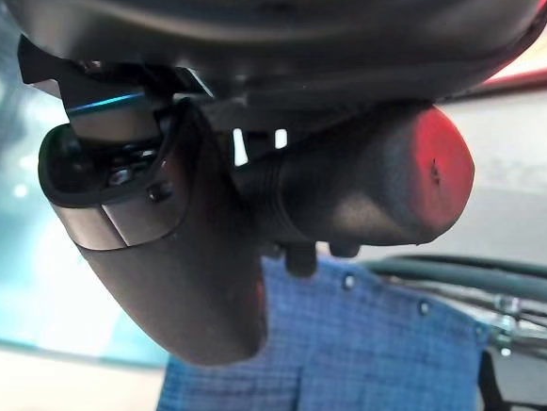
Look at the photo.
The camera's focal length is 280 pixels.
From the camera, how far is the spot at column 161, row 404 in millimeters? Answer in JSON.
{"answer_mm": 135}
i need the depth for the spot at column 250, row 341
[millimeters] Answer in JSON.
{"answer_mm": 80}
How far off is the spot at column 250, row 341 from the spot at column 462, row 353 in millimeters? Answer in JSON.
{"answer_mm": 288}
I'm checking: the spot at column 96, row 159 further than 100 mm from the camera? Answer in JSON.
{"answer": false}
